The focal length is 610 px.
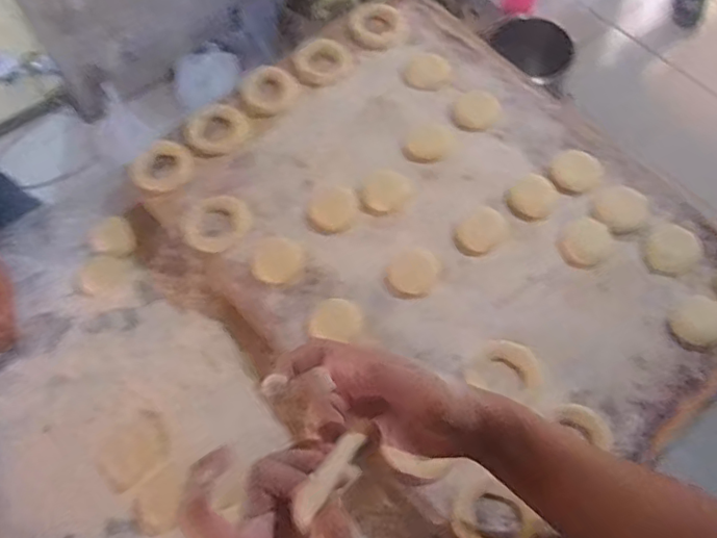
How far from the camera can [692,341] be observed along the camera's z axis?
22.08 inches

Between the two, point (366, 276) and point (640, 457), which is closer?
point (640, 457)

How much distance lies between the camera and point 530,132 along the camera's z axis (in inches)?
27.19

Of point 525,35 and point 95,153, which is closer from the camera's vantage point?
point 525,35

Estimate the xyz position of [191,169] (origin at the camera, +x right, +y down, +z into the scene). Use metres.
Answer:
(-0.184, -0.111, 0.686)

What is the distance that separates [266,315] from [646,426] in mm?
368

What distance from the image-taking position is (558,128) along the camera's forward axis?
693mm

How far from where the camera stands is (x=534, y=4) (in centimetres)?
228.4

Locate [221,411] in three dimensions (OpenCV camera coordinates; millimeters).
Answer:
(-131, 137, 590)

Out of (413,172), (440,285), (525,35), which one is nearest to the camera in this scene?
(440,285)

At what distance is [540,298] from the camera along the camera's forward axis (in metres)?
0.59

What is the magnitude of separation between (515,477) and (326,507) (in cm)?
15.5

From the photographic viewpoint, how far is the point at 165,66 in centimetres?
202.0

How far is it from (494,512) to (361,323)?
0.20 m

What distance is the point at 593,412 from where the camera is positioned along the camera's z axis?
1.736ft

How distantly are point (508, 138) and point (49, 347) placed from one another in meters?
0.54

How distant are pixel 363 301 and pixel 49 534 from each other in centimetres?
35.2

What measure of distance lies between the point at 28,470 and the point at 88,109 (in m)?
1.70

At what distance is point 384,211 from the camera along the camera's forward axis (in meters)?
0.64

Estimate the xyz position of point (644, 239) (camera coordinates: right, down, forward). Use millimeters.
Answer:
(293, -30, 610)

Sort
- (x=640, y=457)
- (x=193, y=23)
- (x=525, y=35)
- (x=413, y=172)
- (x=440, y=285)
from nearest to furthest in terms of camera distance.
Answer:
(x=640, y=457) < (x=440, y=285) < (x=413, y=172) < (x=525, y=35) < (x=193, y=23)

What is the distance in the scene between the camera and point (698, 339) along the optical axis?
0.56m
